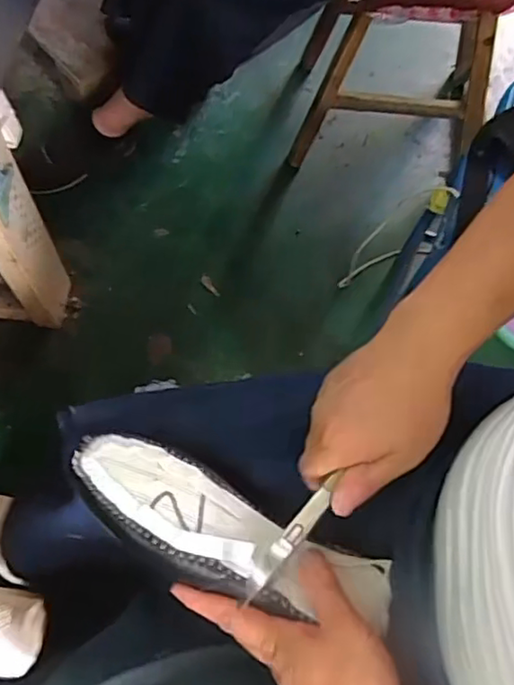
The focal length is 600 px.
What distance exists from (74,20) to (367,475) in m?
1.257

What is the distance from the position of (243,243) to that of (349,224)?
213 mm

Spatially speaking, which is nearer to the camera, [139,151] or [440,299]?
[440,299]

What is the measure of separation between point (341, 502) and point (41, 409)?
735 millimetres

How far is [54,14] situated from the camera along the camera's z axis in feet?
4.118

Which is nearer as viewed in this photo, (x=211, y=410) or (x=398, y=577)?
(x=398, y=577)

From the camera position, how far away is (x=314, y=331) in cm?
111.4

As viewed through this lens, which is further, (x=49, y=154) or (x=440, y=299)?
(x=49, y=154)

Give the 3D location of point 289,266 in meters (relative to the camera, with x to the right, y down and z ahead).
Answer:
(0.056, -0.147, 1.161)

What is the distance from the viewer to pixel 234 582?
0.415m

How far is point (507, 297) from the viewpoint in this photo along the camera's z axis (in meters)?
0.393

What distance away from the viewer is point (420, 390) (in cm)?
39.8

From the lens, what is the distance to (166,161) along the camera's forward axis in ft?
4.055

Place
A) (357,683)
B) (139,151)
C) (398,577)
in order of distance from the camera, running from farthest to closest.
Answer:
(139,151), (398,577), (357,683)

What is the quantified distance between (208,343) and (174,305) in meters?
0.103

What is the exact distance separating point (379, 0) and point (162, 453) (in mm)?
768

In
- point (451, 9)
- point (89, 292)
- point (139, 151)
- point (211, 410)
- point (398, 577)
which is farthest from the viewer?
point (139, 151)

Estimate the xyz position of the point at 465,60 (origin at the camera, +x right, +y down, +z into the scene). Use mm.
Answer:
(447, -622, 1376)

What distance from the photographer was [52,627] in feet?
1.748

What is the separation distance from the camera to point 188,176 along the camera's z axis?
1.216 metres

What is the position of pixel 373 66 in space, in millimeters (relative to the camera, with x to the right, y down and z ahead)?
(249, -612, 1359)

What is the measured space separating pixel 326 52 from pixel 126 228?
1.899 ft

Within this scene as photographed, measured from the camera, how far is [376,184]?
1.256 meters
